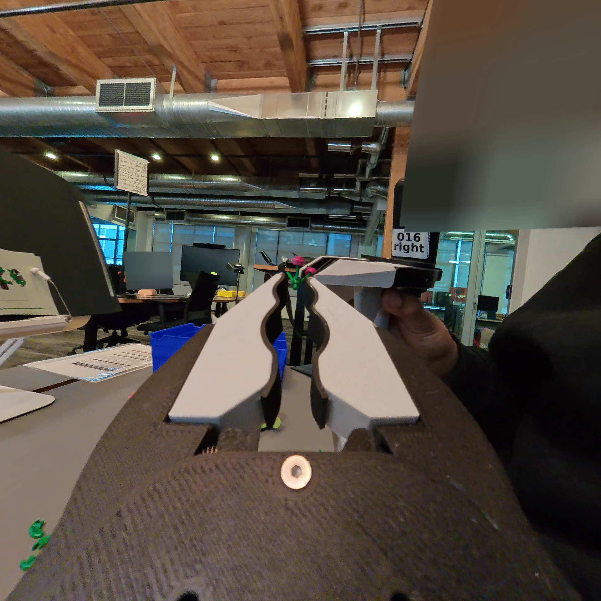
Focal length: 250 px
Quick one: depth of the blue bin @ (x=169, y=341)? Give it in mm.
541 mm
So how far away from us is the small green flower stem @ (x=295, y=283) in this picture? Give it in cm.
14.7 cm
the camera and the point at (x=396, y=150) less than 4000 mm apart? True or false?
true
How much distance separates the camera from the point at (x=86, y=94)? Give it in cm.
350.1 cm
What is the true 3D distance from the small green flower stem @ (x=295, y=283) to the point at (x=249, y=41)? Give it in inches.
145.8 in
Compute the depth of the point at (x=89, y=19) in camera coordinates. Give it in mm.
2555 mm
